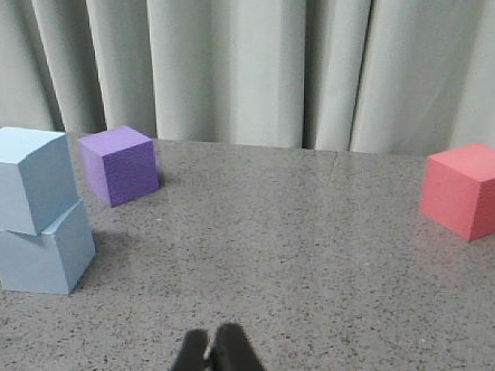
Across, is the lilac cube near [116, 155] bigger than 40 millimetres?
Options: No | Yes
Yes
